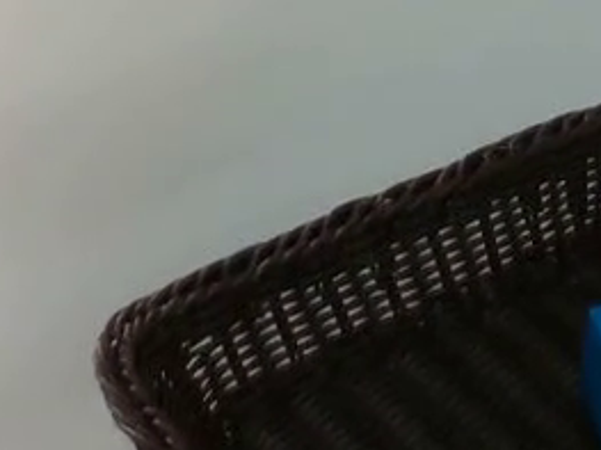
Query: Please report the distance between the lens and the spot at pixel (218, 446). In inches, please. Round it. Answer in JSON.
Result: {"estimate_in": 22}
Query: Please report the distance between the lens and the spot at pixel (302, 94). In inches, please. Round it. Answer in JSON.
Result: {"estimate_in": 29}
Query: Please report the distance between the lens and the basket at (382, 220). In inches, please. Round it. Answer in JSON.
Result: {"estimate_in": 22}
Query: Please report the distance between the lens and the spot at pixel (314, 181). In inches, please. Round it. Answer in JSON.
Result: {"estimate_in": 27}
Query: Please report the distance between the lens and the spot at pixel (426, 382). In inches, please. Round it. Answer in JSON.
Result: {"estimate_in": 22}
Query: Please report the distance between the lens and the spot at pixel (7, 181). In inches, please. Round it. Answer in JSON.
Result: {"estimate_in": 28}
